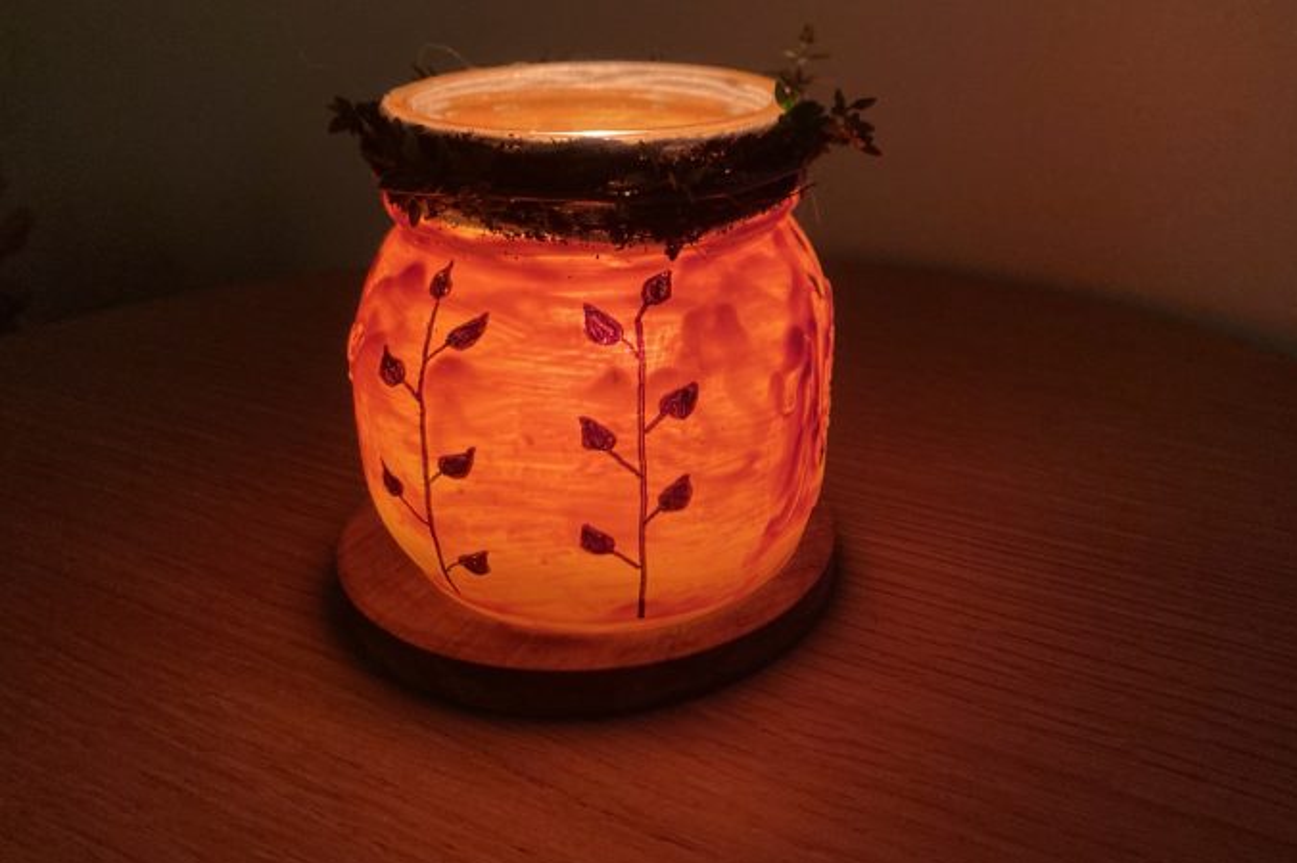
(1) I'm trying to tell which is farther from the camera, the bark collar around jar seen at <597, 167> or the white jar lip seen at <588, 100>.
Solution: white jar lip
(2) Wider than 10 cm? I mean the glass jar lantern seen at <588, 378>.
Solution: No.
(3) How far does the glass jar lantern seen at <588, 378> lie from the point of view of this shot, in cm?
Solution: 32.5
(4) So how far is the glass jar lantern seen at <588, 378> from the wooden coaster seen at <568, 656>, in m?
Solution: 0.061
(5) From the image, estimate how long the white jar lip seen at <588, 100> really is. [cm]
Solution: 7.9
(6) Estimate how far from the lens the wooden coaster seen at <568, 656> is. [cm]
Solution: 35.2
